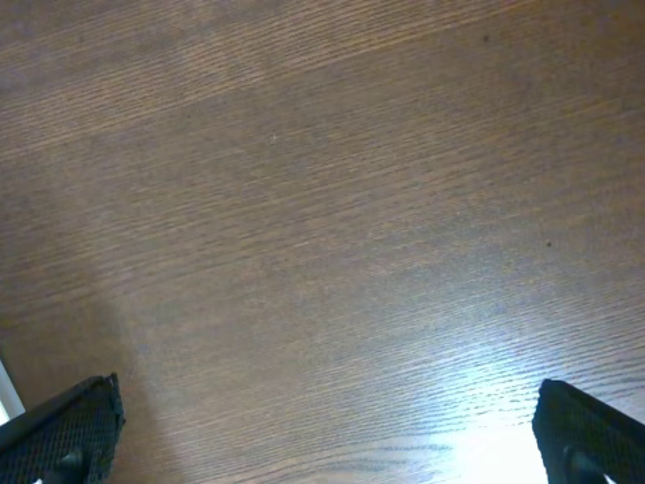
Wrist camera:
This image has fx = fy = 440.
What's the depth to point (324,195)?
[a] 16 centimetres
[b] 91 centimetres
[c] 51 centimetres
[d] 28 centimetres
d
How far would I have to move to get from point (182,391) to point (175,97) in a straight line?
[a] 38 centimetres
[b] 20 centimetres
b
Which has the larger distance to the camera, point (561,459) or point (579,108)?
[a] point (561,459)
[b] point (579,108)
b
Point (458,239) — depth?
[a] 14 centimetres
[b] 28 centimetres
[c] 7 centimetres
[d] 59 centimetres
b
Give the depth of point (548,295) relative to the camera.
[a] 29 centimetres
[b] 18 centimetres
a
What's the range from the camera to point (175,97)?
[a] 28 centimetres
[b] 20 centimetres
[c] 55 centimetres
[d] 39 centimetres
a
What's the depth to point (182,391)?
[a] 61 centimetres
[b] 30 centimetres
b
